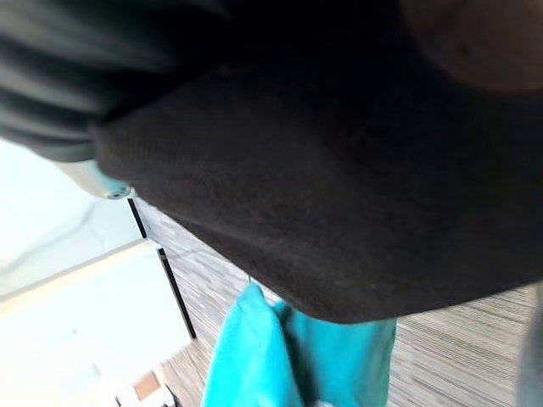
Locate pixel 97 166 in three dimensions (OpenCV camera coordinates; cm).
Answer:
(-5.0, -1.4, 7.7)

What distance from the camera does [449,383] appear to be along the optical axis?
0.751 metres

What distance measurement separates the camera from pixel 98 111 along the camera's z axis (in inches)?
2.38

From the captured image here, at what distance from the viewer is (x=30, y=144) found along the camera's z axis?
7.1 centimetres

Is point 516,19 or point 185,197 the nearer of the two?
point 516,19

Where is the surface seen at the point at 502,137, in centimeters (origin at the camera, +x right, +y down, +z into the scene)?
(4.7, -1.5, 5.0)

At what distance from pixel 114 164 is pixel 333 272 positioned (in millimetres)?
67

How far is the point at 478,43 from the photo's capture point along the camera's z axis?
0.045 m

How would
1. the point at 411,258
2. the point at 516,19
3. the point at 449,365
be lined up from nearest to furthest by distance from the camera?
the point at 516,19
the point at 411,258
the point at 449,365

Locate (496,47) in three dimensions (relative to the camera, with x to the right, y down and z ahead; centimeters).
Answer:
(4.2, -3.0, 4.5)

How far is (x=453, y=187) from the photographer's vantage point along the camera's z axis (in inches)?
2.18

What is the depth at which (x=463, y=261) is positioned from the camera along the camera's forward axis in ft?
0.207

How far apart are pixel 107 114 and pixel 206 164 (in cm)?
2.6

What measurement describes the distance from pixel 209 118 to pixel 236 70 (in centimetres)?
1.1

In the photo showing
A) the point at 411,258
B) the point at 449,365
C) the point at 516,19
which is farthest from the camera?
the point at 449,365

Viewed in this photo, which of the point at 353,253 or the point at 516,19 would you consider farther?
the point at 353,253

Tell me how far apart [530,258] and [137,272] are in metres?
2.367

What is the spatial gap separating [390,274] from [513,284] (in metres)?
0.031

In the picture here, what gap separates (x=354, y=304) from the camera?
7.9 centimetres

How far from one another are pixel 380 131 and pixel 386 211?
18 mm

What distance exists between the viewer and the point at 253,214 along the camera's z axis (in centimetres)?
6.8

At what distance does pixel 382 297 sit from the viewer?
73 millimetres

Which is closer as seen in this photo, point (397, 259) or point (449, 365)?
point (397, 259)
